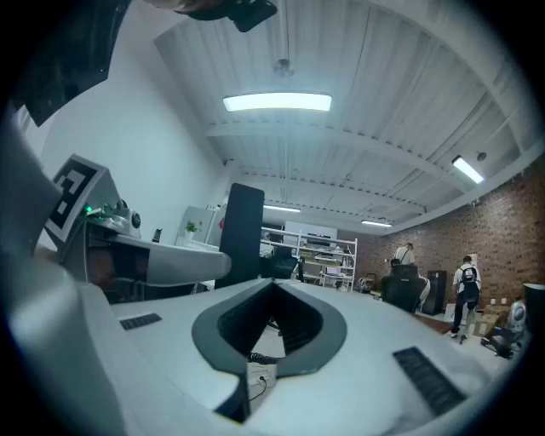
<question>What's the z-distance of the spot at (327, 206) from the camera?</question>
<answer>13.2 ft.</answer>
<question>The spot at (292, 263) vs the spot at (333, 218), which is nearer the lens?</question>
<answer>The spot at (292, 263).</answer>
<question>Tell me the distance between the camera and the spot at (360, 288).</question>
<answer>13.1 ft.</answer>
